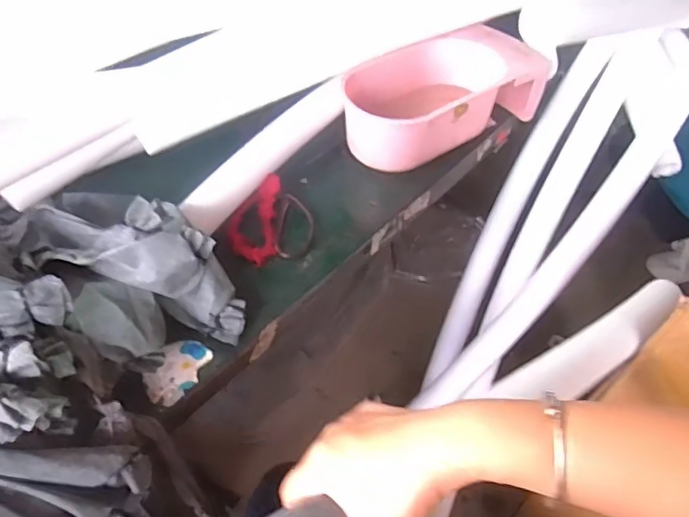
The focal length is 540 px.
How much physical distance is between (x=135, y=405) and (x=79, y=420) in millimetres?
51

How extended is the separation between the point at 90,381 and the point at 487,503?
33.65 inches

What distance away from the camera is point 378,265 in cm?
139.7

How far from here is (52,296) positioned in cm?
44.0

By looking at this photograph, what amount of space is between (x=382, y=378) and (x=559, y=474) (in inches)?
36.72

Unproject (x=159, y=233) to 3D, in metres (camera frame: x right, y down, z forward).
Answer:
(-0.161, -0.022, 0.469)

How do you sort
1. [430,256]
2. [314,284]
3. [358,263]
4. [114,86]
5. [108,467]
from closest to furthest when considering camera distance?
[108,467] → [314,284] → [114,86] → [358,263] → [430,256]

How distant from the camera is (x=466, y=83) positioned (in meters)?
0.728

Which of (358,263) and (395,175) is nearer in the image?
(395,175)

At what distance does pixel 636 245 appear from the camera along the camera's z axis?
4.678 feet

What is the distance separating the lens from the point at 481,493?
105.6 centimetres

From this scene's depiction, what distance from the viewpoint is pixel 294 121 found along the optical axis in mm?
666

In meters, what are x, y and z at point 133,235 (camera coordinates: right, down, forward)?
(-0.182, -0.020, 0.464)

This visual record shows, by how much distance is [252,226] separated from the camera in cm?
62.0

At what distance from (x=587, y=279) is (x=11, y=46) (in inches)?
57.64

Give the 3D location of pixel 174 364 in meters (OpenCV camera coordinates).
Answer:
(-0.159, 0.099, 0.501)

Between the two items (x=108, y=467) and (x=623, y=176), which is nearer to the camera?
(x=108, y=467)

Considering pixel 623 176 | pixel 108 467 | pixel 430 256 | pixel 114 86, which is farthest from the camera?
pixel 430 256

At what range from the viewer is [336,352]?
1.257 meters

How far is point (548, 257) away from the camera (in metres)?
0.796

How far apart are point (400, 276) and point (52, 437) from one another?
1.115 metres

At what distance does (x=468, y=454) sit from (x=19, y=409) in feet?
0.995
